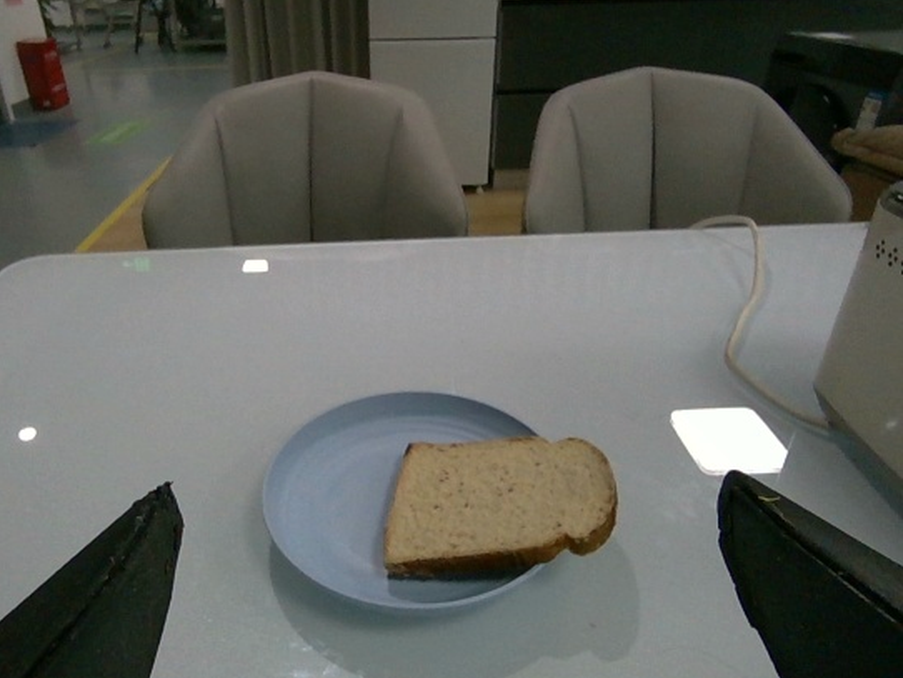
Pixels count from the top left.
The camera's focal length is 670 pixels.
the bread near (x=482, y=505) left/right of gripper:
right
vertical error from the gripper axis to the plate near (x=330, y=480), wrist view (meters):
0.250 down
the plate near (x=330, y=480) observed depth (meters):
0.467
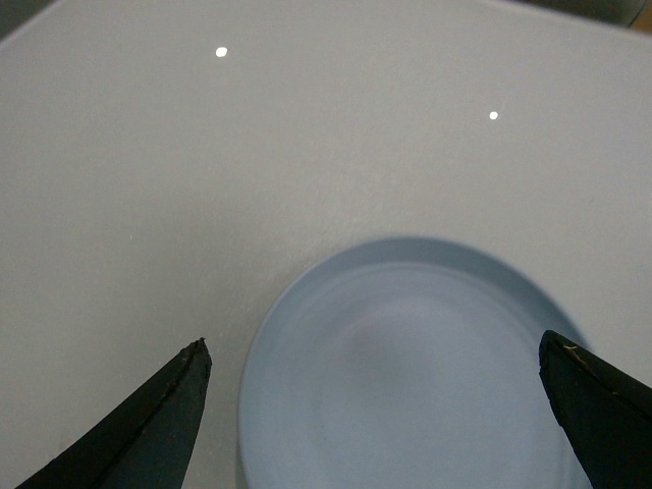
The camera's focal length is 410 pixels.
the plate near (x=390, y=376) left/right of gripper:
right
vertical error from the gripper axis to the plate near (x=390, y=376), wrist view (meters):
0.113 down
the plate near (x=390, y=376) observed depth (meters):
0.238
